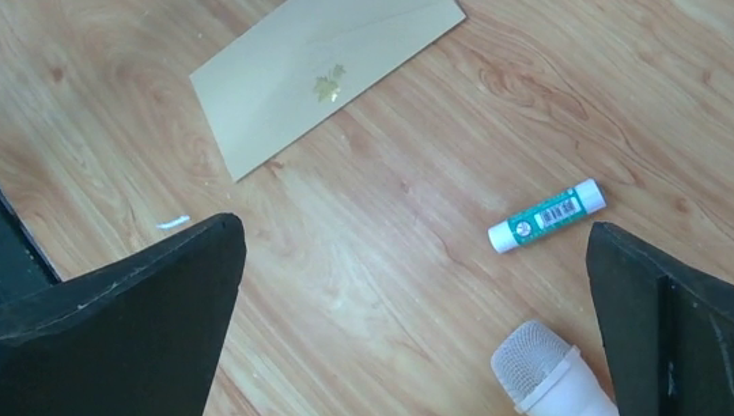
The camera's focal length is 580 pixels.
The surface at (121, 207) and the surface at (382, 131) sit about 243 mm from each other.
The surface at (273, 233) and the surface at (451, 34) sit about 199 mm from each other.
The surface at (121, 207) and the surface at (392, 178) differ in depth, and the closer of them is the surface at (392, 178).
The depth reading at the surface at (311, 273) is 437 mm.
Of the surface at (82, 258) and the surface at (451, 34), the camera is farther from the surface at (82, 258).
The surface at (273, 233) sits 455 mm from the camera.
